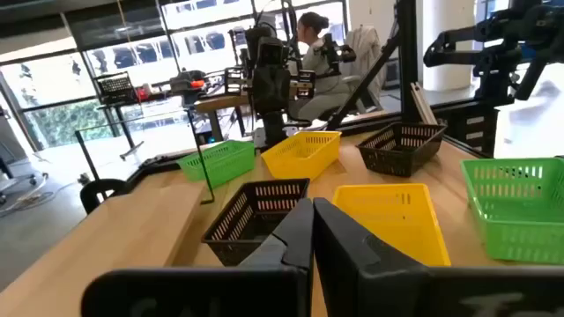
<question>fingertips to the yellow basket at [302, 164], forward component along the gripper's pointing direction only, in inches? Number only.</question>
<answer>16.5</answer>
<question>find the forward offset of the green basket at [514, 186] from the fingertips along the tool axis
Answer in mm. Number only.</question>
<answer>252</answer>
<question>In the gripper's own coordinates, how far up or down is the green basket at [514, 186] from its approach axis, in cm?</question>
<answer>10.6 down</answer>
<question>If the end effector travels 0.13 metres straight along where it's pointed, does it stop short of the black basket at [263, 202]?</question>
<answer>Yes</answer>
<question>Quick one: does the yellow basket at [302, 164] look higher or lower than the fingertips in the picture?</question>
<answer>Higher</answer>
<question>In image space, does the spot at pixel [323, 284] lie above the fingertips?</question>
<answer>No</answer>
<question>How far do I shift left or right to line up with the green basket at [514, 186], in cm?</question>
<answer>29.9 to the right</answer>
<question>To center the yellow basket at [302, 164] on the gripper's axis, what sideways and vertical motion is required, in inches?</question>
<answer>0.9 to the right, 5.4 down</answer>
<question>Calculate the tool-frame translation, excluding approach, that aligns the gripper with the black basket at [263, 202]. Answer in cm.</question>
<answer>4.7 to the left, 16.7 down</answer>
